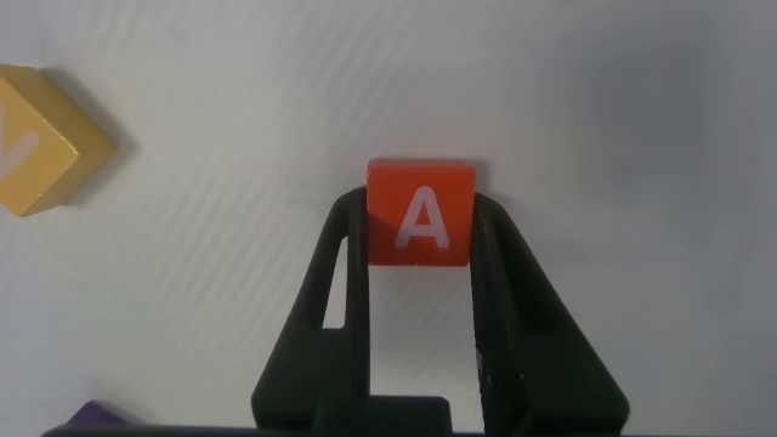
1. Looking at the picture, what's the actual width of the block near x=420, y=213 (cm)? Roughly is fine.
Around 3 cm, I'd say.
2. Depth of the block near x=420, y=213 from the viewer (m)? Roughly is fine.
Somewhere near 0.11 m.
